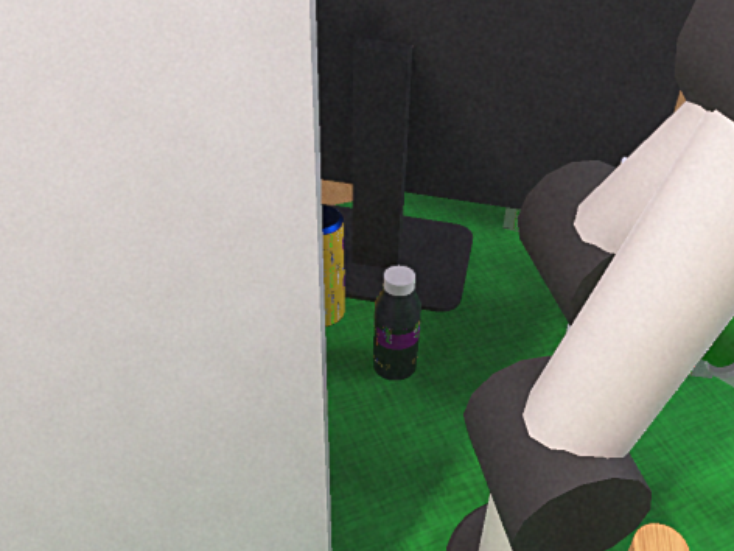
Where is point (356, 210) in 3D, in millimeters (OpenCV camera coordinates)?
(-10, -74, 872)

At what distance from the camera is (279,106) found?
0.286 m

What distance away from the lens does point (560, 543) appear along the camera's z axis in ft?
1.554

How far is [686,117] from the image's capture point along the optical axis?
15.36 inches

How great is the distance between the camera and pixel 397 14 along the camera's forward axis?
2.449 feet

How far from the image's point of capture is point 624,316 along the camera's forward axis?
40.5cm

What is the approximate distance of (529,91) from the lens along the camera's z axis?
761 millimetres

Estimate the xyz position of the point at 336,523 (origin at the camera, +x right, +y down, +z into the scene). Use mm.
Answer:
(-25, 214, 660)

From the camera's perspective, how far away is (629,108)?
2.450 feet

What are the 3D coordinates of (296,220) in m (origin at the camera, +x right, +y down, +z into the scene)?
(-0.029, -0.023, 0.320)

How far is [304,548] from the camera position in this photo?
1.563 feet

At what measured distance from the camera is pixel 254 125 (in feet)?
0.945
